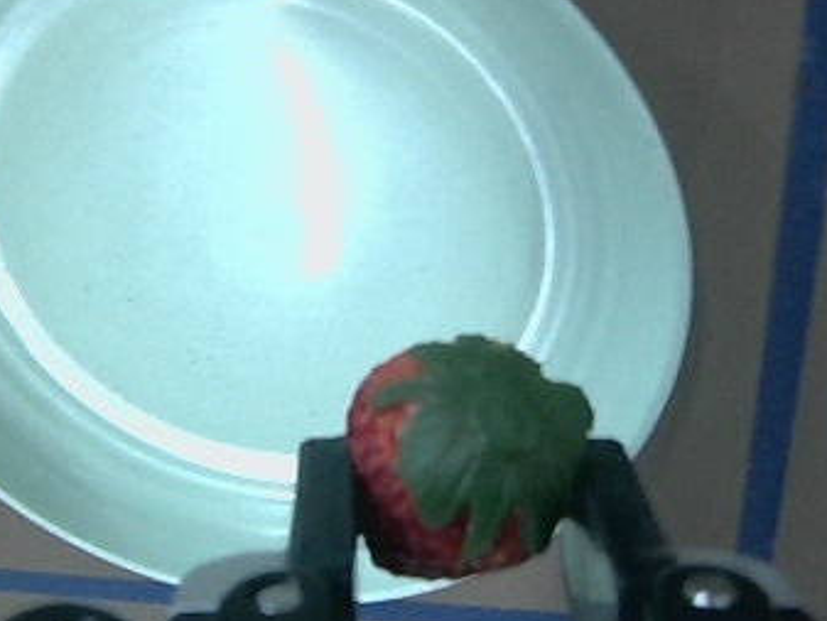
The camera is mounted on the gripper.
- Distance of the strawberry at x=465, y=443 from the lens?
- About 13.3 centimetres.
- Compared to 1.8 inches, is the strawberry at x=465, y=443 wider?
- No
